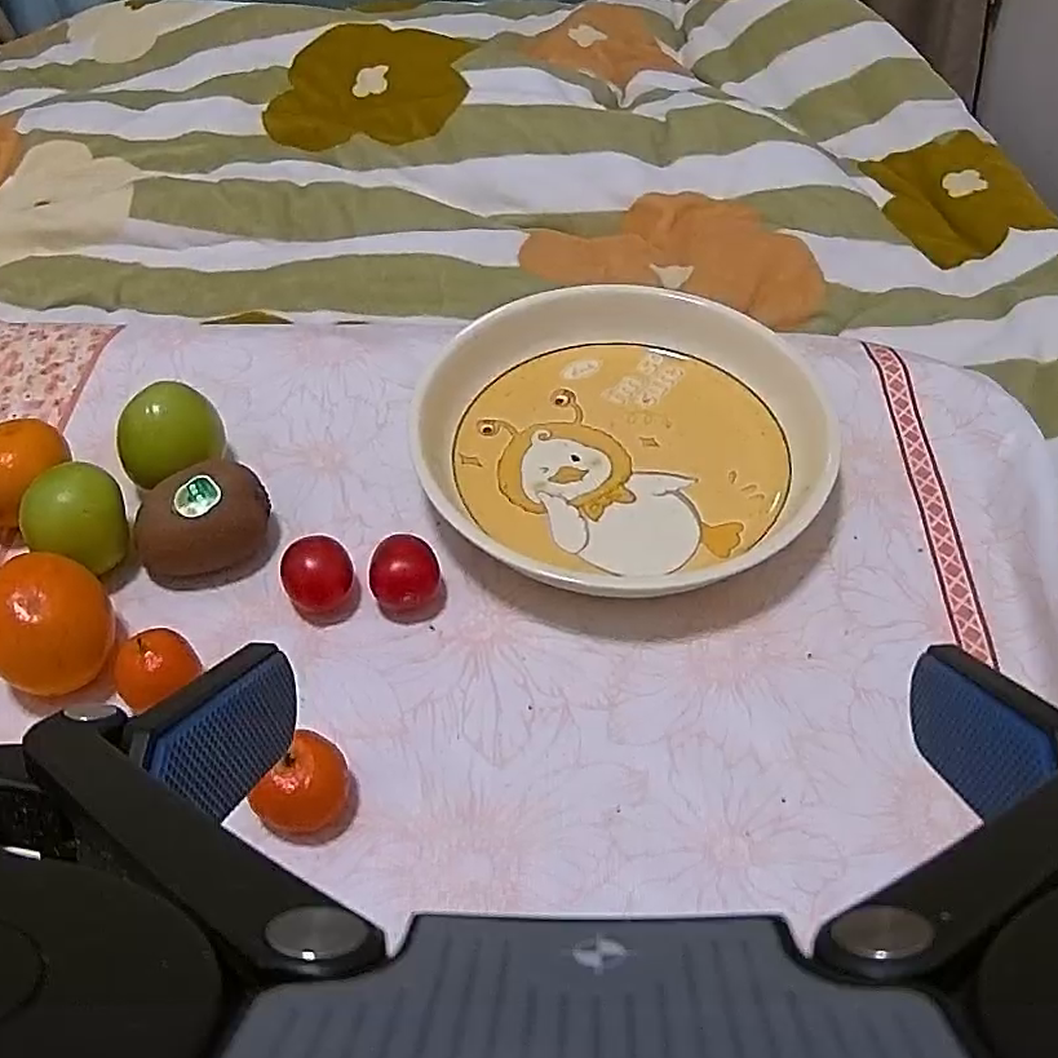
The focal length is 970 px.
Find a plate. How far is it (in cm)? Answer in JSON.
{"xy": [441, 459], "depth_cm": 44.3}
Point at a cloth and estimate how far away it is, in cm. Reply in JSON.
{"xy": [583, 730], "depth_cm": 36.2}
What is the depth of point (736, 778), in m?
0.348
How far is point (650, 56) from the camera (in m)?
1.224
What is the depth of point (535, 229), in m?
0.913
